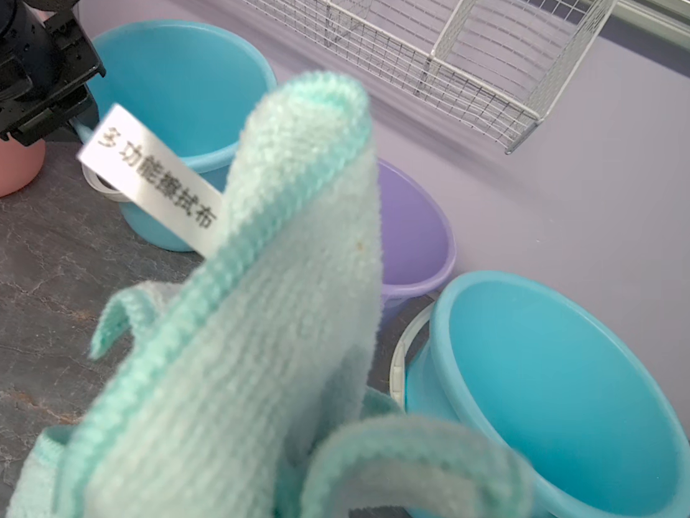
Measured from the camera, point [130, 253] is 506 millimetres away.
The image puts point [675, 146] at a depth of 525 millimetres.
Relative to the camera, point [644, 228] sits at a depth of 573 millimetres.
